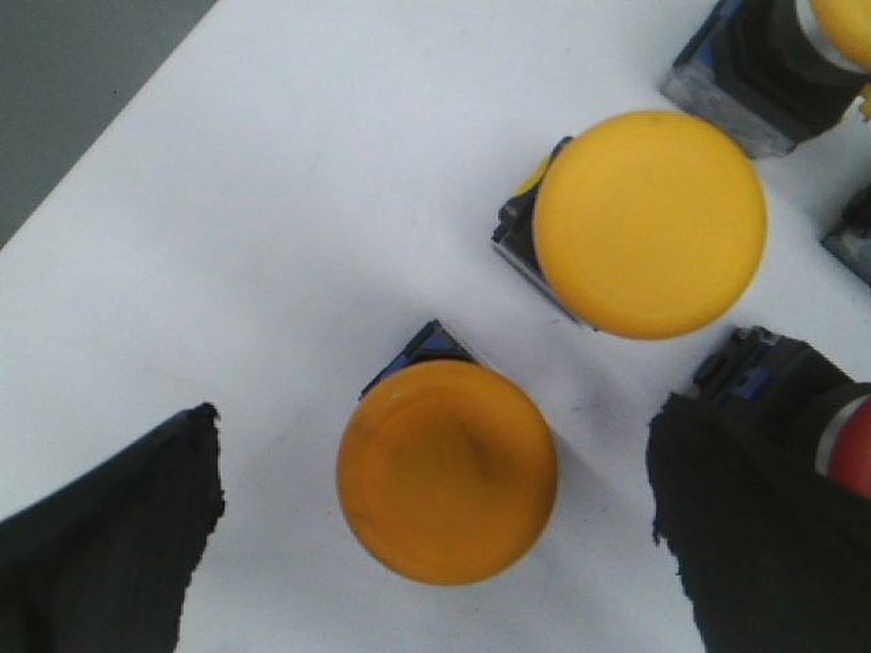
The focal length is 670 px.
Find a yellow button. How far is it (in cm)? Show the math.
Location: (448, 472)
Endpoints: (361, 397), (531, 546)
Apparent span = sqrt((531 - 361)^2 + (546 - 397)^2) = 226 px
Actual span ≈ 3.8 cm
Depth = focal length * actual span / apparent span = 670 * 3.8 / 226 = 11.3 cm
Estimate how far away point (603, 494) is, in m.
0.187
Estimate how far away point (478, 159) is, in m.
0.185
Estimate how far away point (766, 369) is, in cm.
15.6
